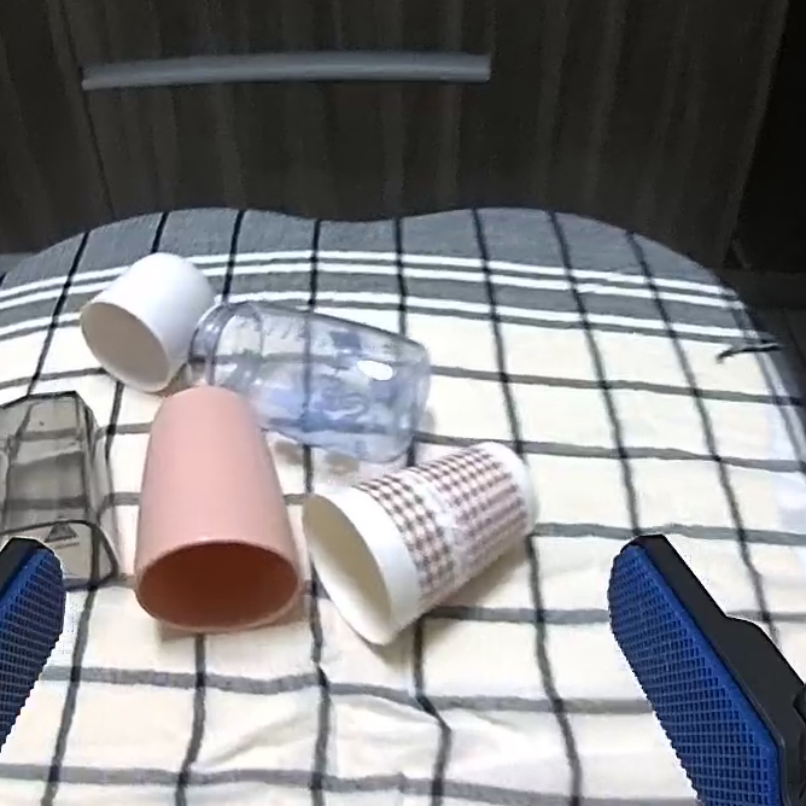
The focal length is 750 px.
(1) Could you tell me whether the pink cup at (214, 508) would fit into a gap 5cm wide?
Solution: No.
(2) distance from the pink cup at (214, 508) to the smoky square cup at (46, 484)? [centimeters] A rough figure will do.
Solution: About 13cm.
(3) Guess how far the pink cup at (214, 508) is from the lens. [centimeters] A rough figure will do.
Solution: About 31cm.
